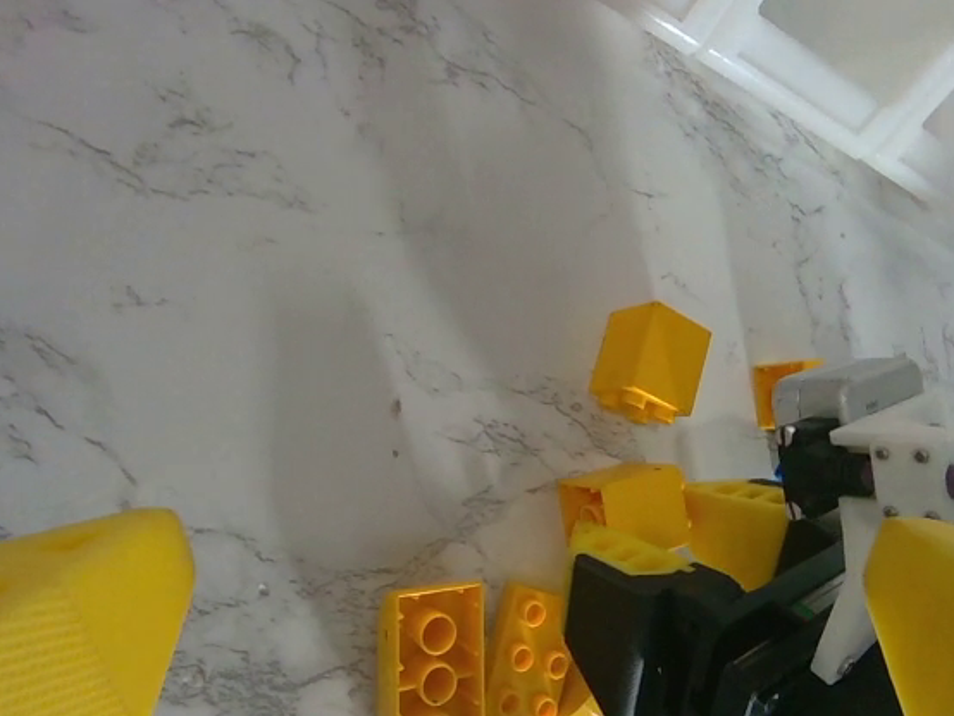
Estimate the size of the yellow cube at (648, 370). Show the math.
Actual size ≈ 5.0 cm
Endpoints: (634, 421), (667, 307)
Size in pixels = √((667 - 634)² + (421 - 307)²) = 119 px
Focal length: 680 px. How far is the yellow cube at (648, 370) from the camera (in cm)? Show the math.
Distance from the camera = focal length × actual size / size in pixels = 680 × 5.0 / 119 = 28.6 cm
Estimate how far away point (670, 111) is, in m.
0.332
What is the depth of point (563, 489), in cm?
27.3
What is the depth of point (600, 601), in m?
0.211
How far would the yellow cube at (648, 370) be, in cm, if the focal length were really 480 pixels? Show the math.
Distance from the camera = focal length × actual size / size in pixels = 480 × 5.0 / 119 = 20.2 cm
